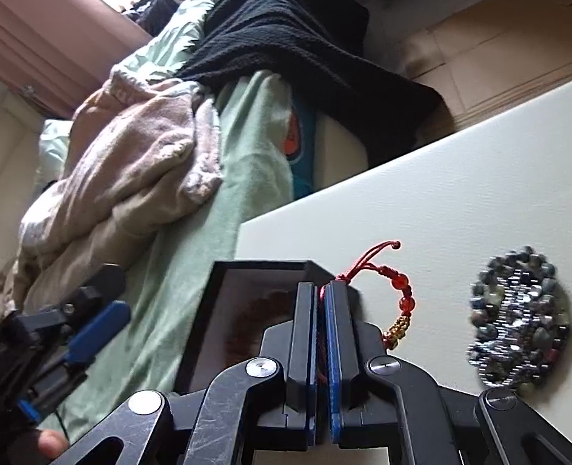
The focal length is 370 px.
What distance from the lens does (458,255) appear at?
217 millimetres

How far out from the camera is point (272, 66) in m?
0.616

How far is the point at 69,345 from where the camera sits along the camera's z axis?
0.689 feet

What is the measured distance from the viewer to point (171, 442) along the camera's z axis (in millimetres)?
66

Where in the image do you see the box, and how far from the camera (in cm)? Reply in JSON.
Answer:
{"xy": [251, 315], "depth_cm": 29.1}

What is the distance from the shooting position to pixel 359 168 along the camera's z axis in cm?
75.1

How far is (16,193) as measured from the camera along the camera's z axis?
1807 mm

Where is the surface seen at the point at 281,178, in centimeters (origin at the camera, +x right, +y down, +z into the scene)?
(-0.7, -7.4, 51.6)

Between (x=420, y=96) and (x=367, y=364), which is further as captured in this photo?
(x=420, y=96)

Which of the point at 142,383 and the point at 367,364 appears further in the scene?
the point at 142,383

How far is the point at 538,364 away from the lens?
14.9cm

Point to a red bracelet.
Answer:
(400, 286)

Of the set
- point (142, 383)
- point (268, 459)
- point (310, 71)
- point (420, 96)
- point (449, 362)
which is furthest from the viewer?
point (420, 96)

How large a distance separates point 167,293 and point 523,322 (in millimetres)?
391

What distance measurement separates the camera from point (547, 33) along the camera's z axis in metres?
0.690

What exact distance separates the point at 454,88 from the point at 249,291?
0.835 meters

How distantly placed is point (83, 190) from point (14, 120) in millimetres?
2018

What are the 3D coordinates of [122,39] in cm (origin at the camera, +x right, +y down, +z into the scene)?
(-82.5, -91.8, 153.4)

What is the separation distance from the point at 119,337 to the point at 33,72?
6.713 ft
